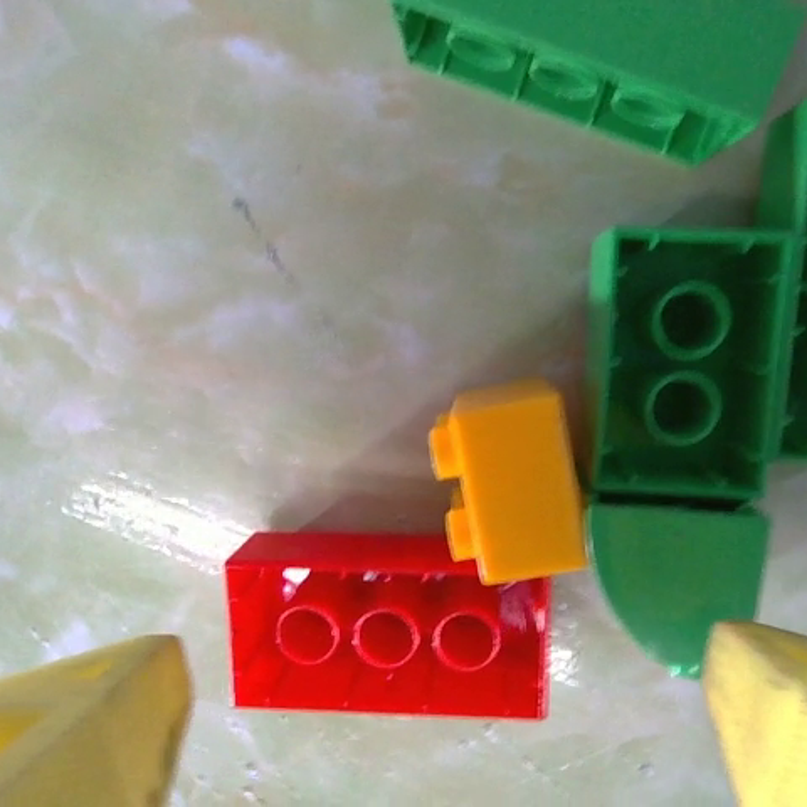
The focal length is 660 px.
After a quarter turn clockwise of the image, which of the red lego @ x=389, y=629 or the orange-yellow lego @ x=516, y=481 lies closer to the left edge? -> the red lego
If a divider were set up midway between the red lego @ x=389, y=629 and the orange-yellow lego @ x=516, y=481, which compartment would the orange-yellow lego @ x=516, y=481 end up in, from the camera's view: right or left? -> right
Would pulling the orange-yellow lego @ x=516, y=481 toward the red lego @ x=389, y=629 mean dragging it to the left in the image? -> yes
